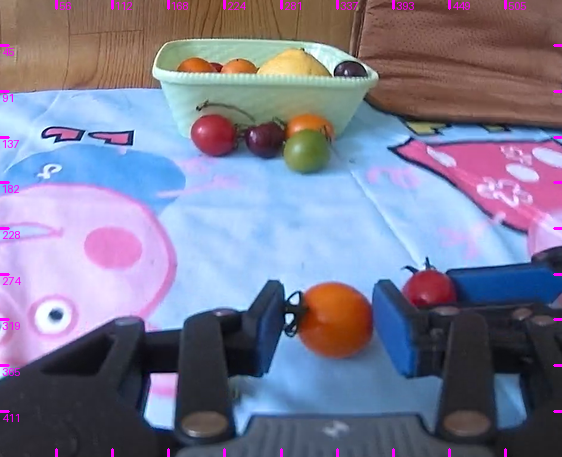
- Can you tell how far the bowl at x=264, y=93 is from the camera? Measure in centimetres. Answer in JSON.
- {"result_cm": 29.0}
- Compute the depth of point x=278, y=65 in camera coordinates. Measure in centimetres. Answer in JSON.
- {"result_cm": 31.1}
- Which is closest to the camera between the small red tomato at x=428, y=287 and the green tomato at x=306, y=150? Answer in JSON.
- {"result": "small red tomato"}
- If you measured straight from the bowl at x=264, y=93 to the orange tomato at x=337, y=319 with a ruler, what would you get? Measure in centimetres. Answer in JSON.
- {"result_cm": 18.8}
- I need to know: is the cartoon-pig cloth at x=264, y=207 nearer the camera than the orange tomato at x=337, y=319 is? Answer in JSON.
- {"result": false}
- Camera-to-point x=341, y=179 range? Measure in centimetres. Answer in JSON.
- {"result_cm": 28.1}
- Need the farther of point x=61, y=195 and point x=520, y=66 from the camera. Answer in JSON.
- {"result": "point x=520, y=66"}
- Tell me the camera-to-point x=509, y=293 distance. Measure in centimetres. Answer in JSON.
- {"result_cm": 16.3}
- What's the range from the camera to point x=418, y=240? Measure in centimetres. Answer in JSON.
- {"result_cm": 23.0}
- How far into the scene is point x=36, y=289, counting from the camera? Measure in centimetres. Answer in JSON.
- {"result_cm": 17.8}
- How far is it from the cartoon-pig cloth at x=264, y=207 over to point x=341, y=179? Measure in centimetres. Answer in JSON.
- {"result_cm": 6.1}
